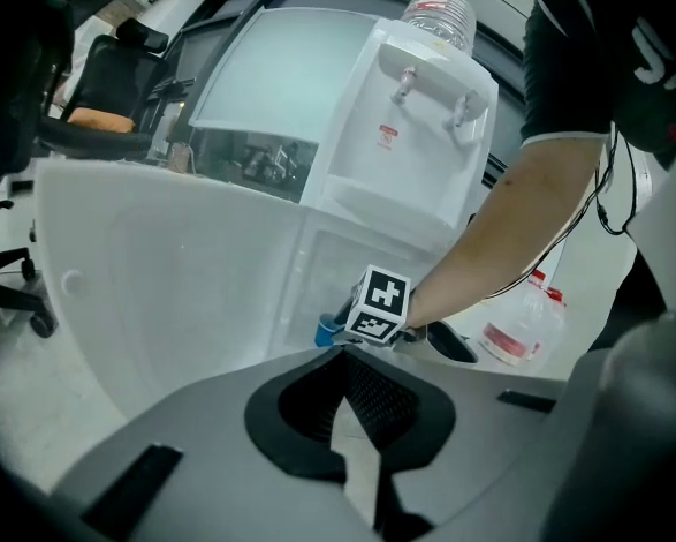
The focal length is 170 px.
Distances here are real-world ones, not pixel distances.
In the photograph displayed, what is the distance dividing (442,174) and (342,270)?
0.28 m

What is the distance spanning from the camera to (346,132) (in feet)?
0.78

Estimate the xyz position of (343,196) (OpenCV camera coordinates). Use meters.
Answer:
(0.009, -0.115, 0.256)

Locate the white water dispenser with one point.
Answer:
(428, 122)

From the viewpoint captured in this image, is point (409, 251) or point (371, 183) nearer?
point (371, 183)

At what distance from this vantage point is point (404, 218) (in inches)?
10.23

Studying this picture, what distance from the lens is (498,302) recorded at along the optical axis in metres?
0.60

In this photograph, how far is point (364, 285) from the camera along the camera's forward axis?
0.705 feet

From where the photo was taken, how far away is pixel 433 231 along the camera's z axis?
269 millimetres

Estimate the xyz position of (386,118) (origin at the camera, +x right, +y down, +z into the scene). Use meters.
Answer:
(0.087, -0.273, 0.242)

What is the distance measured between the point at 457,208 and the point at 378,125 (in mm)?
212

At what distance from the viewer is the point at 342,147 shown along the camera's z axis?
9.80 inches

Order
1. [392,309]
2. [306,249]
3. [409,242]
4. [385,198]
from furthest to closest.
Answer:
[306,249] → [409,242] → [385,198] → [392,309]

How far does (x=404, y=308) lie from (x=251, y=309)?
1.092 feet

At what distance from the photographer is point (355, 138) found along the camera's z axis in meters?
0.25

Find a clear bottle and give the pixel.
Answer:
(440, 16)

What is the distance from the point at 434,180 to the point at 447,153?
6.4 cm

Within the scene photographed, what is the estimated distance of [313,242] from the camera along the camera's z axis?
333mm

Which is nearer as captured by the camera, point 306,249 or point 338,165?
point 338,165
